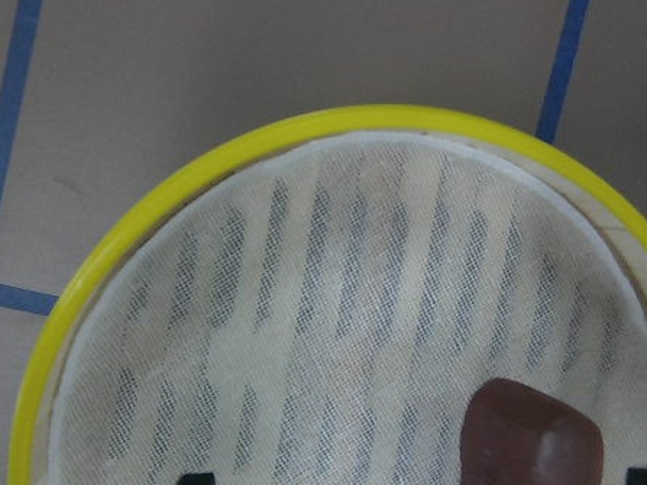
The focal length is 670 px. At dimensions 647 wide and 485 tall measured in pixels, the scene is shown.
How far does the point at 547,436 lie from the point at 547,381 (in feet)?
0.106

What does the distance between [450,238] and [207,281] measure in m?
0.084

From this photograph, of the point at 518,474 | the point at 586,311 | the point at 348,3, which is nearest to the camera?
the point at 518,474

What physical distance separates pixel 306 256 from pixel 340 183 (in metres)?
0.028

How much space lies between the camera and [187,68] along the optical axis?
30.7 cm

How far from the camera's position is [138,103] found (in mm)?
307

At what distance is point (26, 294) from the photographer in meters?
0.310

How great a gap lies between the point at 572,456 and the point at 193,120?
21.1 centimetres

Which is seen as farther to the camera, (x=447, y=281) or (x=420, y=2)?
(x=420, y=2)

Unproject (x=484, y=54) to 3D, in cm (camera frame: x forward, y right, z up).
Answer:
(31.4, 7.6, 8.9)

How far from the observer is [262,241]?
0.741 ft

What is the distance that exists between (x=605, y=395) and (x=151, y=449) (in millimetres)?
159

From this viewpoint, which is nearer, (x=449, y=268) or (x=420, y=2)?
(x=449, y=268)

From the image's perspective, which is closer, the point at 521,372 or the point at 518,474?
the point at 518,474

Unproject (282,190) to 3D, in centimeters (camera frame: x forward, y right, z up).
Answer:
(22.3, -1.3, 1.7)

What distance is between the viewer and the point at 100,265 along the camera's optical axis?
192mm

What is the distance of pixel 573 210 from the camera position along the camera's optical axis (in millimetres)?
224

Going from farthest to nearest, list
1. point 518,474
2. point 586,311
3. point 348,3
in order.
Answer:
point 348,3 → point 586,311 → point 518,474

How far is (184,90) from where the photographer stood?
0.308m

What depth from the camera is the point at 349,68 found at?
1.020 feet

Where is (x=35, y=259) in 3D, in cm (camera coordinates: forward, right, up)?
(30.9, -12.9, -0.8)

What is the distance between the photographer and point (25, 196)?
307mm

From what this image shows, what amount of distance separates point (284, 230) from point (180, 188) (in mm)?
46
